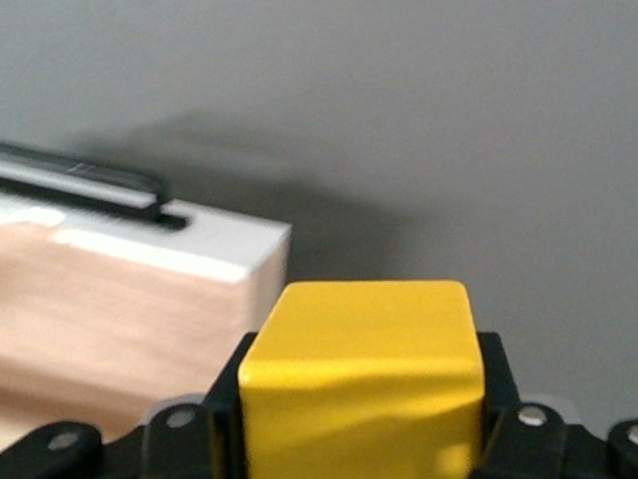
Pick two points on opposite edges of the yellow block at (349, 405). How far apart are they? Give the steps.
Real span ≈ 4.9 cm
Edge pixels: (244, 405), (481, 405)
Span in pixels = 481 - 244 = 237 px
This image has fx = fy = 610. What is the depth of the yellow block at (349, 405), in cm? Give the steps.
Distance from the camera = focal length · real span / span in pixels = 610 · 4.9 / 237 = 12.6 cm
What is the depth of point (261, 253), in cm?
43.7
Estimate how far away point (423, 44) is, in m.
0.508
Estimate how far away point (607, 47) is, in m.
0.487
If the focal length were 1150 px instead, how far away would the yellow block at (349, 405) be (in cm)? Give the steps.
Distance from the camera = focal length · real span / span in pixels = 1150 · 4.9 / 237 = 23.8 cm
